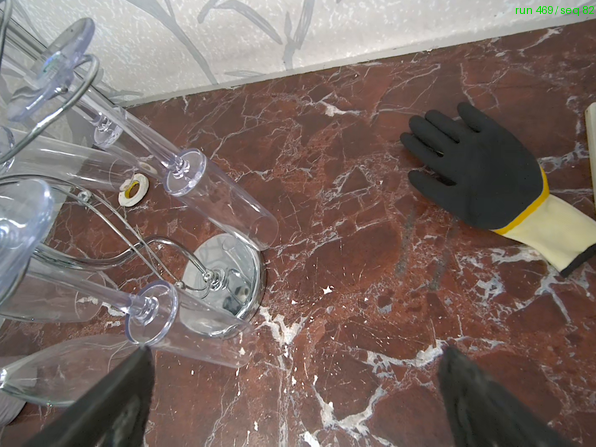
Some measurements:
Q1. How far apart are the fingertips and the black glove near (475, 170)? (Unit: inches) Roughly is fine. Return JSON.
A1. {"result_in": 13}

